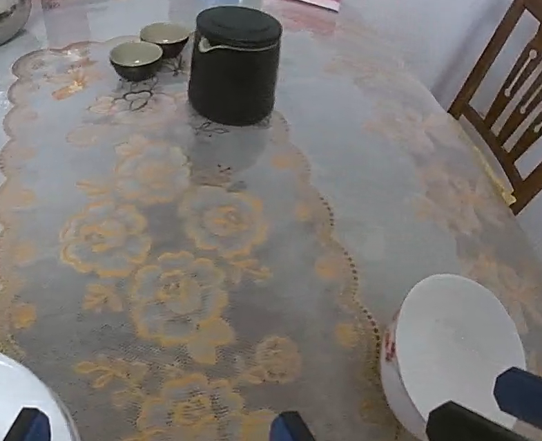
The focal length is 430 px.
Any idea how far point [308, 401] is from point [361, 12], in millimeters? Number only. 1043
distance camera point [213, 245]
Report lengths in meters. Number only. 0.344
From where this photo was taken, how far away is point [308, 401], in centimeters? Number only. 28.3
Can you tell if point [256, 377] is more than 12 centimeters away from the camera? yes
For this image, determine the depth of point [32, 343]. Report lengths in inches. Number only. 10.2
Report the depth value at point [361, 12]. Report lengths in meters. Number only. 1.029
